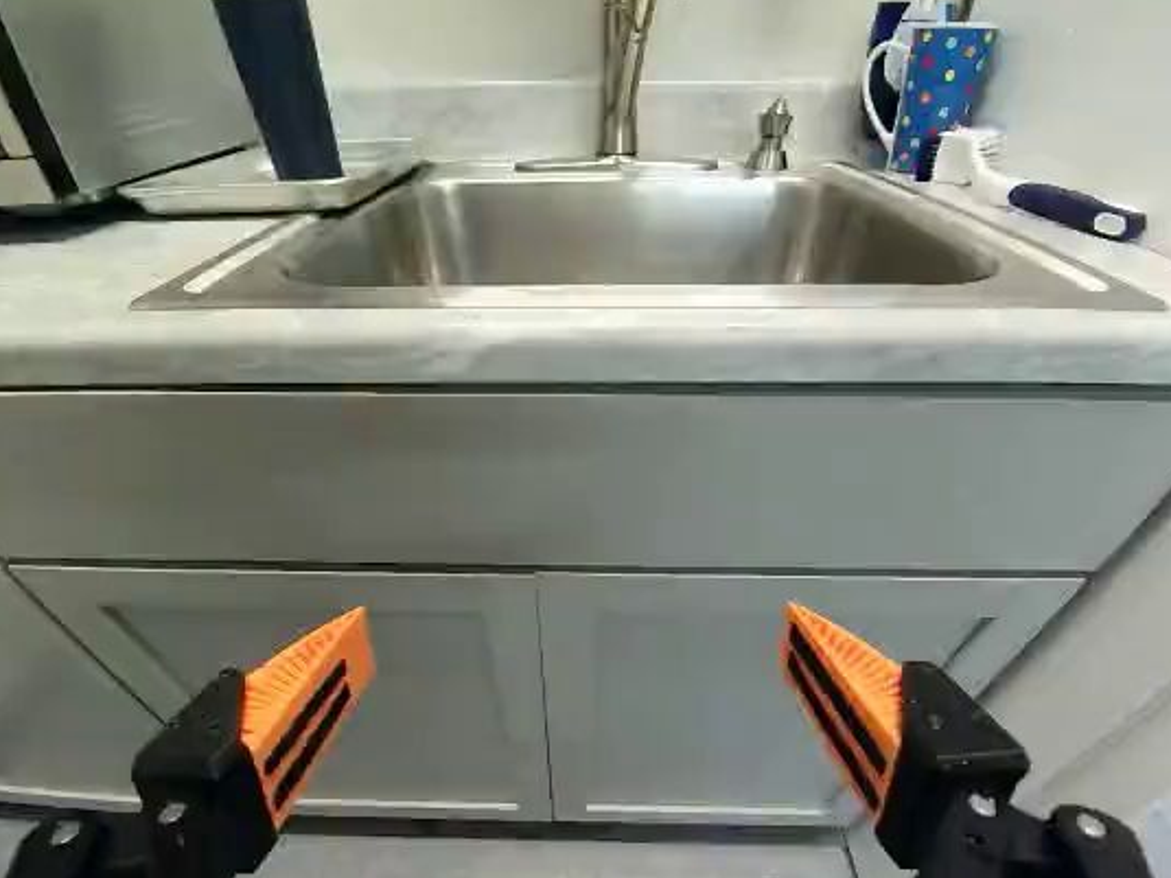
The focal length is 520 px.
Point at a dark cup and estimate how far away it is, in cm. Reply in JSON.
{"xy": [268, 25], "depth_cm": 42.2}
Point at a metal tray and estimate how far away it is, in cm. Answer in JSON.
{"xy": [237, 182], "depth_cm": 51.2}
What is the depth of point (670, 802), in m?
0.80
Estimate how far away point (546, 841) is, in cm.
86.2
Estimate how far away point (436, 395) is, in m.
0.32
